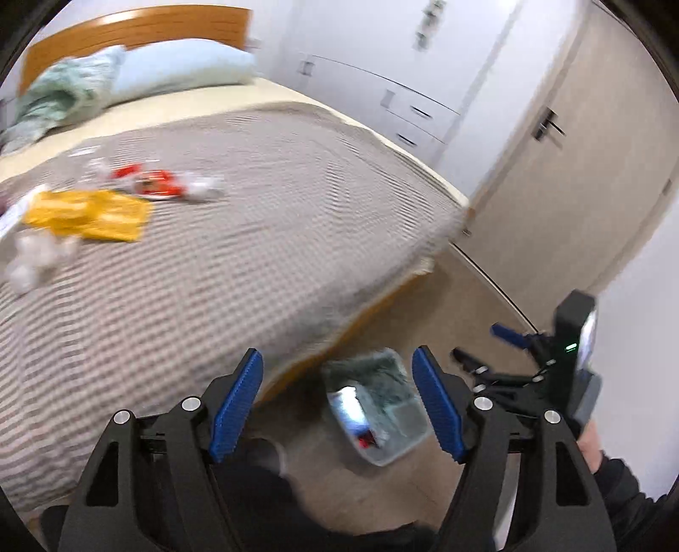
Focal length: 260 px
[request] Depth reading at the surface at x=163, y=151 in mm? A rough figure will do. Tell me briefly.
[reply] Maybe 461 millimeters.
[request] At which pixel can you see the bed, and how far away, in mm?
[reply] x=263, y=238, 384 millimeters
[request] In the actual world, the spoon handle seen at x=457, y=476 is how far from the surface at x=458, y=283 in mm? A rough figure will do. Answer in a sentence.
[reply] I can't find the spoon handle in this picture.
[request] Please tell me the depth of the surface at x=415, y=173 as seen from the camera. Report lengths in mm. A rough figure will do. Tell me briefly.
[reply] Roughly 800 millimeters.
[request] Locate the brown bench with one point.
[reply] I can't see the brown bench here.
